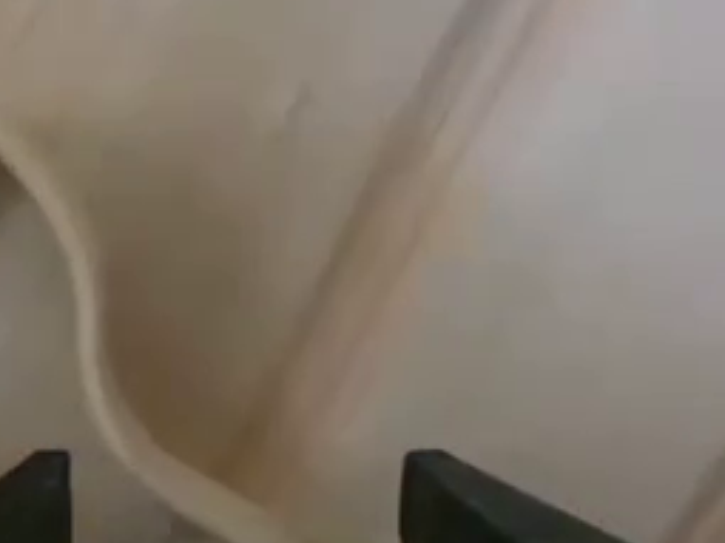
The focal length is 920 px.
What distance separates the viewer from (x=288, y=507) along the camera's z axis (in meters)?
0.119

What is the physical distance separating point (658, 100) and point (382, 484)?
0.057 meters

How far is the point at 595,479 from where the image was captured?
0.411 feet

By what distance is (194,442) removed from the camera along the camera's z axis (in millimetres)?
115

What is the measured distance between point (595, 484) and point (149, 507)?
0.057 meters

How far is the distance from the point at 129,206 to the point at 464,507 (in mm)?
53

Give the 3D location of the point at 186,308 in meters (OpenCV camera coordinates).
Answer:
(-0.022, 0.005, 0.114)

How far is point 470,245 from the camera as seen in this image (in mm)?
120

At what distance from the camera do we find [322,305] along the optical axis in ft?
0.383

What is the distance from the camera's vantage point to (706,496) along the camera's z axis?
12.8 cm

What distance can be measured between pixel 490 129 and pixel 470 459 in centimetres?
4.1

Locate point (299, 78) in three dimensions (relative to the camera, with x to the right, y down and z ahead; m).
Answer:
(-0.008, -0.023, 0.114)

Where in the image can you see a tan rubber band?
(86, 334)

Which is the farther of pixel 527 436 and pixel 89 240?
pixel 527 436

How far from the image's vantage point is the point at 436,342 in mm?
120

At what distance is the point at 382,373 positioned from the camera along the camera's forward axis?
11.9cm

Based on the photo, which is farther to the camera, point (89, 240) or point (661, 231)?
point (661, 231)

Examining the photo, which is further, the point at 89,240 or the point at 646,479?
the point at 646,479
